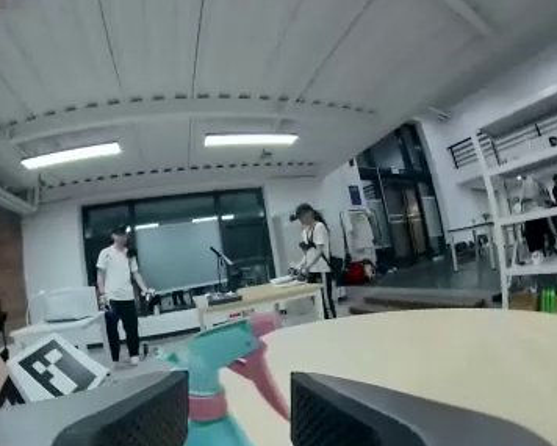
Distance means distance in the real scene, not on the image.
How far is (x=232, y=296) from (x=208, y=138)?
1.910 meters

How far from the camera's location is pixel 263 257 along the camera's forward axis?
15.495ft

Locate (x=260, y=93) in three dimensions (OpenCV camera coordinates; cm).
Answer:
(-17.1, -150.7, 261.8)

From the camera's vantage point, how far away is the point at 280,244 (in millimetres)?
4325

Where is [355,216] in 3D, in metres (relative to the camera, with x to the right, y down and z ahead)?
(1.650, -0.149, 5.062)

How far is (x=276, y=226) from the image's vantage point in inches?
175.72

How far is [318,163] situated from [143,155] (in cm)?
335.3

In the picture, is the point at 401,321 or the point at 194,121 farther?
the point at 194,121

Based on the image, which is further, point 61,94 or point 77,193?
point 77,193

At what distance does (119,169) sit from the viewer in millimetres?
3367

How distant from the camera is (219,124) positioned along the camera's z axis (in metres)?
3.013

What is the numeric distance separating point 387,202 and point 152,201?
5381 millimetres

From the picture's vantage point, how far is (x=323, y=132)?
12.334 feet

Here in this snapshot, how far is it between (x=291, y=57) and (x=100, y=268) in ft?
10.116

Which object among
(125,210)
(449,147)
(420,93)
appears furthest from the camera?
(449,147)

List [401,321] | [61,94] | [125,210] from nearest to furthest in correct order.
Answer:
[401,321]
[61,94]
[125,210]

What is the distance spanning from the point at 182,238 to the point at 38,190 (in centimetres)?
281.1

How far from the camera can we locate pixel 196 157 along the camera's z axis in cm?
371.0

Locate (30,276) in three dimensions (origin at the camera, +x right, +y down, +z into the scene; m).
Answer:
(-4.236, 0.792, 2.680)

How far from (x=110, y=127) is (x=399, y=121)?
385.1cm

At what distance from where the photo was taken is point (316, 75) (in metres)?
2.499

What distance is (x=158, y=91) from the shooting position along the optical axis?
2.142m

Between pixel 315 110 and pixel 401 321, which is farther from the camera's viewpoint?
pixel 315 110
